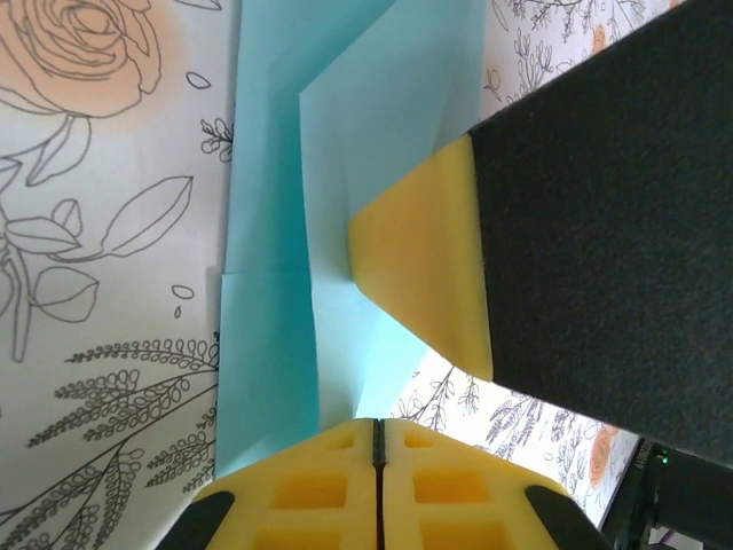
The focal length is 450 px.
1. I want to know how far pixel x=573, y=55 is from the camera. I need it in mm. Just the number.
211
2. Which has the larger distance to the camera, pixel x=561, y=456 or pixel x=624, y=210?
pixel x=561, y=456
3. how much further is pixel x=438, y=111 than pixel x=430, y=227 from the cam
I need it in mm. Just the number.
71
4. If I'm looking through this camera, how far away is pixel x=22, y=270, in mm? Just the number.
68
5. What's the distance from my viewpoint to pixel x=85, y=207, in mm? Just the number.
73
